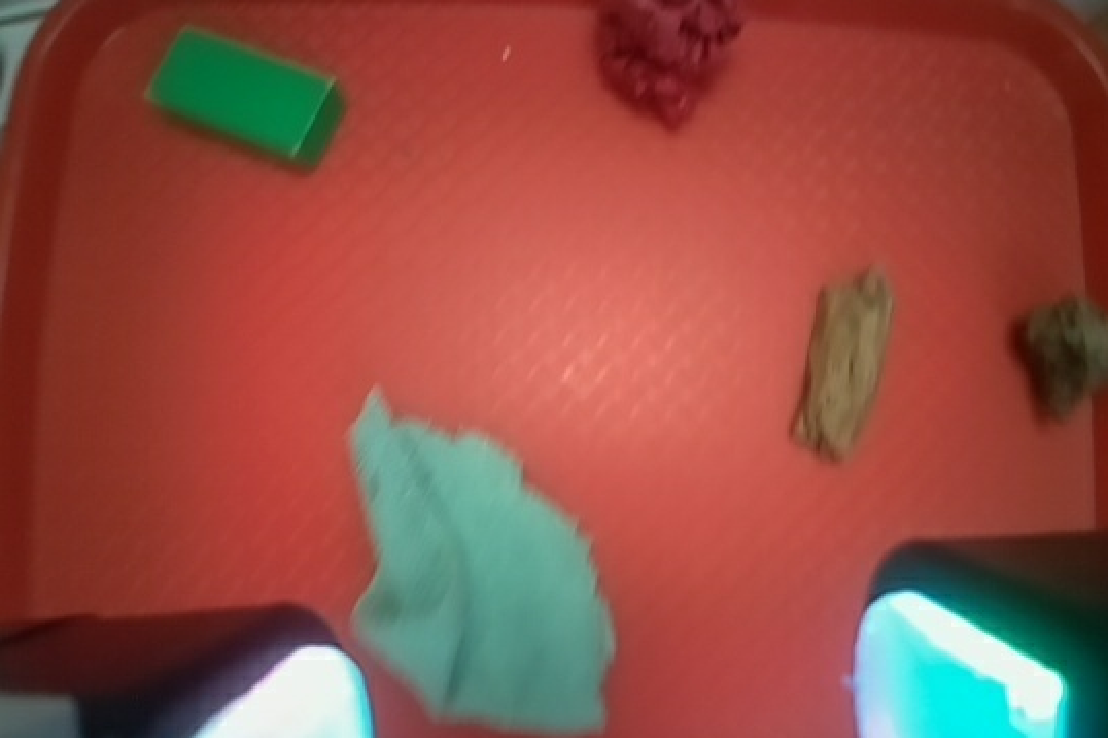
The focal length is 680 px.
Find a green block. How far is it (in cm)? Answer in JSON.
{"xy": [246, 97], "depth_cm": 22.1}
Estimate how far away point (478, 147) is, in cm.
23.4
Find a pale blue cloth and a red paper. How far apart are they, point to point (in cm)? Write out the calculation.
Pale blue cloth: at (480, 574), depth ≈ 21.0 cm
Red paper: at (668, 31), depth ≈ 20.6 cm
Offset in the image plane ≈ 17.7 cm
Depth offset = 21.0 − 20.6 = 0.4 cm
Straight-line distance = √(offset in the image plane² + depth offset²) = √(17.7² + 0.4²) = 17.7 cm
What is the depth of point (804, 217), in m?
0.24
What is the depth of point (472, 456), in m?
0.22
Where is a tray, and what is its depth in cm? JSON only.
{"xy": [612, 312], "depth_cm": 23.3}
